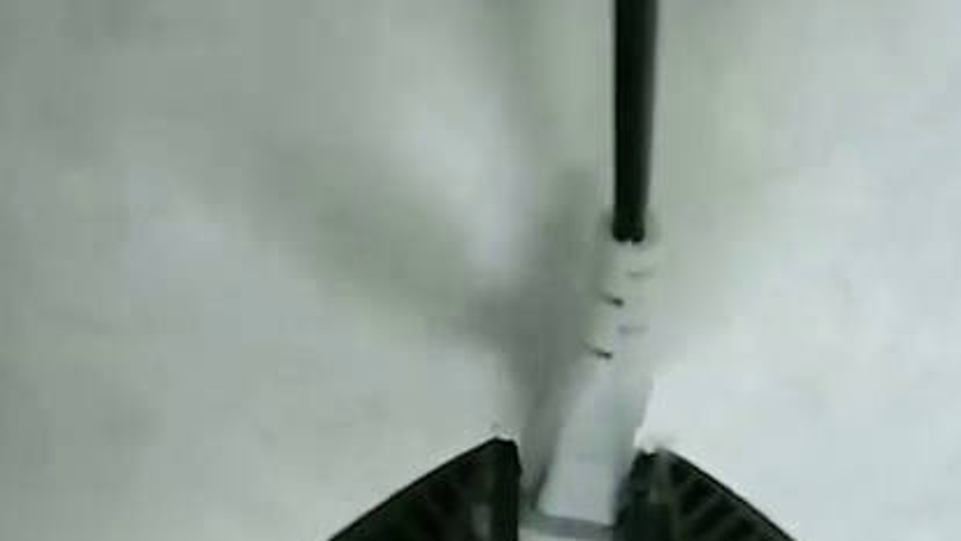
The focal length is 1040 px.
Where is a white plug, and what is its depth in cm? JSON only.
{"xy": [572, 491], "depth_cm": 13.0}
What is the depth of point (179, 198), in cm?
12.0
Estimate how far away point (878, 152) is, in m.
0.11
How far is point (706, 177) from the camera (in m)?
0.11
